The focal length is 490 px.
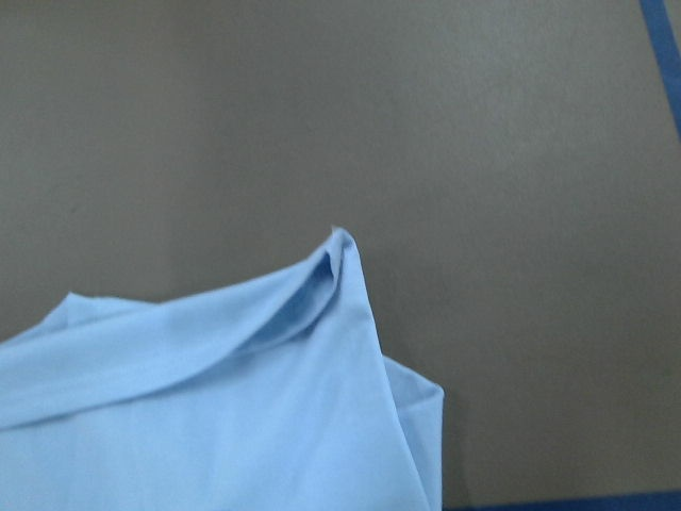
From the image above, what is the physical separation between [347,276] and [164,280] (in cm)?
10.6

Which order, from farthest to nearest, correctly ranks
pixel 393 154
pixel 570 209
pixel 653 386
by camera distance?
pixel 393 154 → pixel 570 209 → pixel 653 386

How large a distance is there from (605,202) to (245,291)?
17.5cm

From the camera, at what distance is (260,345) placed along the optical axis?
0.244 m

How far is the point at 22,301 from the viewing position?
0.963 ft

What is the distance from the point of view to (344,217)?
253 mm

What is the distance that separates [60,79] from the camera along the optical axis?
12.41 inches

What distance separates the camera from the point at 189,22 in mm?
298

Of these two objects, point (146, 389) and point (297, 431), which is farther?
point (146, 389)

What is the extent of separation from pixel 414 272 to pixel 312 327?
5.7 cm

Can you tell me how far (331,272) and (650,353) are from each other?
5.67 inches

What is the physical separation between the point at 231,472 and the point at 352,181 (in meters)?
0.154

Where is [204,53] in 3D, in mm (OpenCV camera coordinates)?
(-81, -118, 291)

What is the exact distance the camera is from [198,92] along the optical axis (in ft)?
0.944

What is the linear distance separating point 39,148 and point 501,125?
0.910ft

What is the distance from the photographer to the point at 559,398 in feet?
0.703

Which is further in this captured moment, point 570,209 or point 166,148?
point 166,148

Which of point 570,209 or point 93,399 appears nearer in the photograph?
point 570,209

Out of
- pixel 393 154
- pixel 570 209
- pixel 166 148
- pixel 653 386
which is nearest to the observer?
pixel 653 386

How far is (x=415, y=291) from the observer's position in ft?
0.780

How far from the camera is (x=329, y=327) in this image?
0.238m

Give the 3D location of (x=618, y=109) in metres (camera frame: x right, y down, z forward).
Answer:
(0.129, -0.068, 0.229)

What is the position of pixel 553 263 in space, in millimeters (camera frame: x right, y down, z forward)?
(97, 4, 225)
